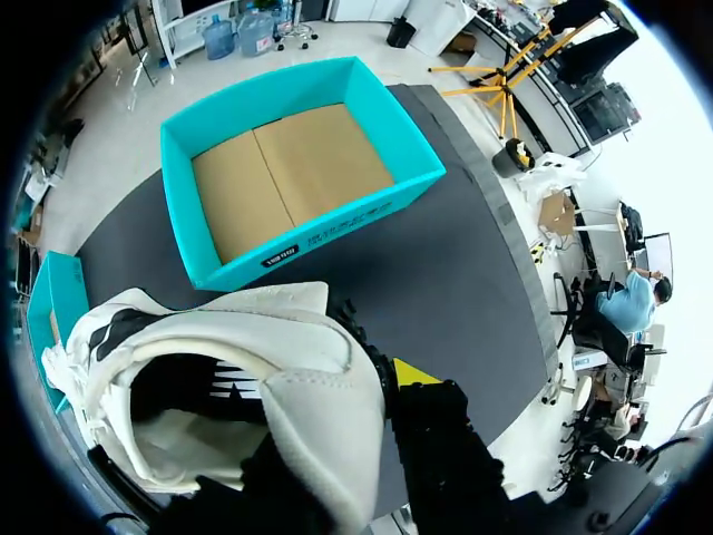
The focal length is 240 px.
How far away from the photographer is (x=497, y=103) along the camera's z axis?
173.0 centimetres

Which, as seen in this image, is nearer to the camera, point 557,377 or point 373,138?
point 373,138

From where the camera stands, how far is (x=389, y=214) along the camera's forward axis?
0.430 m

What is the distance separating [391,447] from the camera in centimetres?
38.9

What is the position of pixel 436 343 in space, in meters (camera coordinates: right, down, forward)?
(0.122, 0.137, 0.436)

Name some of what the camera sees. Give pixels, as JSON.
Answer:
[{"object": "heel collar", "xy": [279, 390]}]

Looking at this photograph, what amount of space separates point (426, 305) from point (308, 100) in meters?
0.479

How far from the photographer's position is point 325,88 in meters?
0.354

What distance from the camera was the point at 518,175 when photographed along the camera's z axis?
157.7 centimetres

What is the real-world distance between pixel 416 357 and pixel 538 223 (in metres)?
1.926

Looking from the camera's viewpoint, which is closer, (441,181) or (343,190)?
(343,190)

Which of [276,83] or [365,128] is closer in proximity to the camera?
[276,83]

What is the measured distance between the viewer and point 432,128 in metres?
0.489

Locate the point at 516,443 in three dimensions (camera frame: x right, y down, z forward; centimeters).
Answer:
(132.6, 157.7, 145.2)

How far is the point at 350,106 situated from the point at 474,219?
0.374 m

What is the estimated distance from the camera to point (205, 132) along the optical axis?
0.284 meters

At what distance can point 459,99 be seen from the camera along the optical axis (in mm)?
1562

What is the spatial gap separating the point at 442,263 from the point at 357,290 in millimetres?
181
